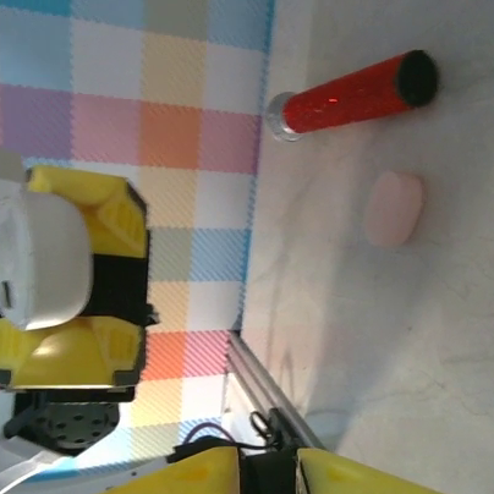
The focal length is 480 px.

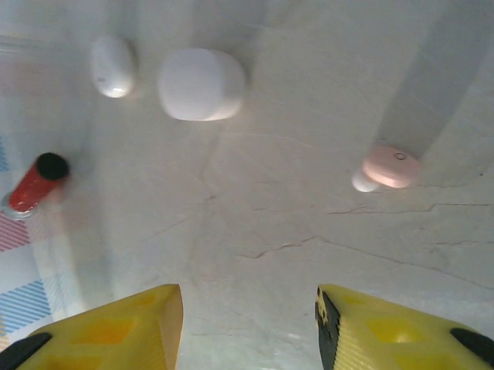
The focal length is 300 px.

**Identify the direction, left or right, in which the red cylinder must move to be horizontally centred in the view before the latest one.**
left

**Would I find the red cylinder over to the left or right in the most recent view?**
left

